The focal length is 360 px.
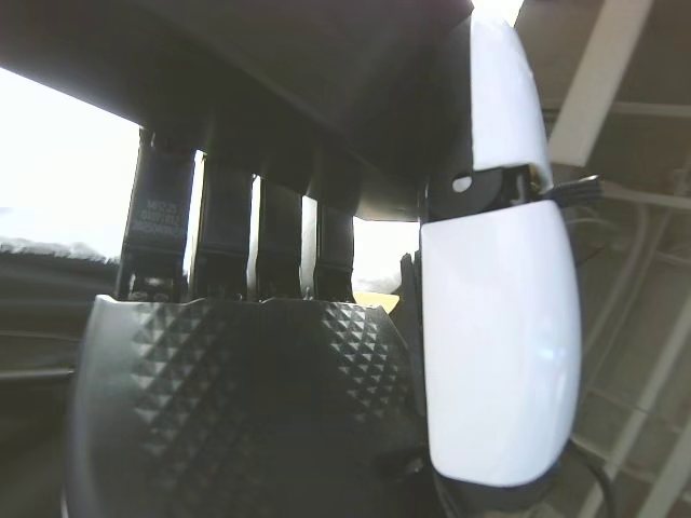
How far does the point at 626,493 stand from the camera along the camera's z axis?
6.555ft

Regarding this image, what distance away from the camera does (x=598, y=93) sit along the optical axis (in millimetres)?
1637

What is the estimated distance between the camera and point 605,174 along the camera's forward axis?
1728 mm

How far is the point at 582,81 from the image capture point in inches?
64.45
